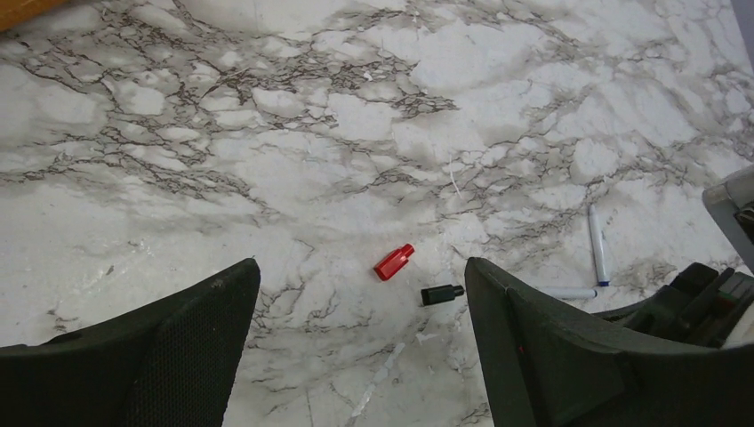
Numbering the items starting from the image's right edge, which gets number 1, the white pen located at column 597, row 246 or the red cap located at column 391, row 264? the white pen
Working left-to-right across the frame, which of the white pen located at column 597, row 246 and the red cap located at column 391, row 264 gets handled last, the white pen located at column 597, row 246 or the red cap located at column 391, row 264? the white pen
